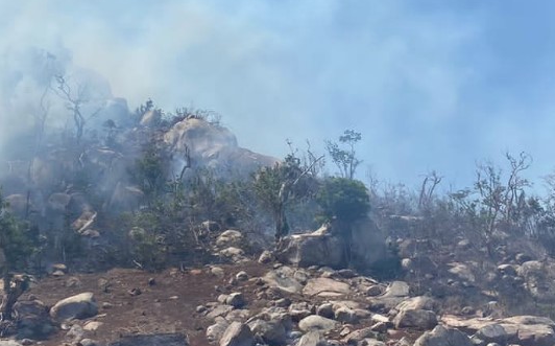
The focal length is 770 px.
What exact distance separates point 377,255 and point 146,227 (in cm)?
1010

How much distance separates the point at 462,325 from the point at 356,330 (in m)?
3.54

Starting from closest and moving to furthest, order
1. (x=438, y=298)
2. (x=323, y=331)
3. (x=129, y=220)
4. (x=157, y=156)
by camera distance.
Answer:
1. (x=323, y=331)
2. (x=438, y=298)
3. (x=129, y=220)
4. (x=157, y=156)

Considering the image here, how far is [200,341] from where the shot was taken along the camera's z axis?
2541cm

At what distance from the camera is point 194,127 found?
53.6m

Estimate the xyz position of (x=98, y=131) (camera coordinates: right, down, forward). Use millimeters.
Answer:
(-12949, -3022, 54628)

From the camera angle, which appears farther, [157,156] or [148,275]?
[157,156]

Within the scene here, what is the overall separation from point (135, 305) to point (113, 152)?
22.3 meters

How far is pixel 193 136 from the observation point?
5258cm

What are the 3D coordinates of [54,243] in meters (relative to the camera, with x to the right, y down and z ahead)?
(-10.16, 3.20, 34.24)

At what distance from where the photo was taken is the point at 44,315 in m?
27.1

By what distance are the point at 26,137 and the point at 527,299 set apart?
3344cm

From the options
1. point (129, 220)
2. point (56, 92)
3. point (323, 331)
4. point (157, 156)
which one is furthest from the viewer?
point (56, 92)

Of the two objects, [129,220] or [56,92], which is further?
[56,92]

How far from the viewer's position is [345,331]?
81.8 ft

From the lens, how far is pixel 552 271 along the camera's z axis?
110 feet

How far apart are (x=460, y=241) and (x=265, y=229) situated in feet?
29.4

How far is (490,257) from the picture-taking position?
116 ft

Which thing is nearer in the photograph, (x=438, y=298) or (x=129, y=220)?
(x=438, y=298)

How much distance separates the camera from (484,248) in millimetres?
36353

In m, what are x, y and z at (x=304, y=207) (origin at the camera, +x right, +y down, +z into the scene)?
(1.24, 1.70, 38.51)

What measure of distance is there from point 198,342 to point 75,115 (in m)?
30.7

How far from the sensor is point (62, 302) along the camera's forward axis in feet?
91.1
